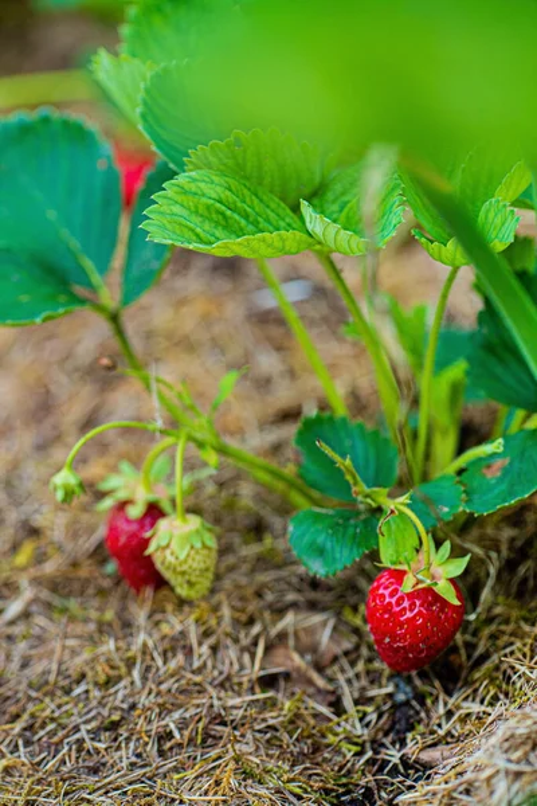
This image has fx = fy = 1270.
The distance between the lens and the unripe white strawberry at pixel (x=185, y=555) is 389 millimeters.
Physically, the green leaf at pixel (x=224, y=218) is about 45 millimeters in length.
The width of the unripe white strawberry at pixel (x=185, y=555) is 20 millimeters.
